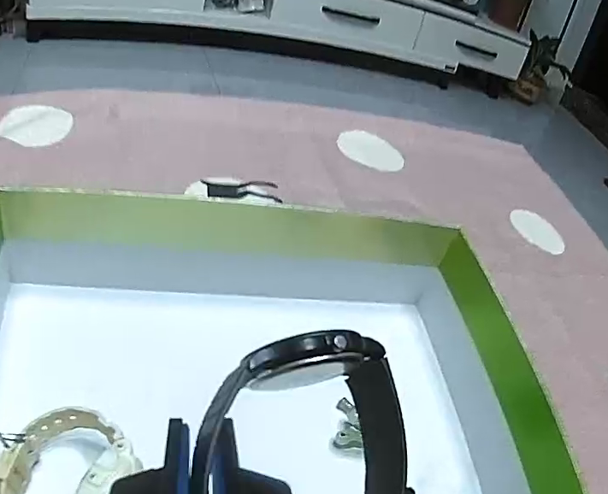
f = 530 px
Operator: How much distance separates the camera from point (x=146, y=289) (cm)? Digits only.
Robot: 29.9
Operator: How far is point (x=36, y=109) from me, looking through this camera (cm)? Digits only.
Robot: 42.0
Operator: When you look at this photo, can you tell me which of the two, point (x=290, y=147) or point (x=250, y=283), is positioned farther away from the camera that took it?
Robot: point (x=290, y=147)
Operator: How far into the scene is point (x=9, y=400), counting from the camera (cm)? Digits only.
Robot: 22.1
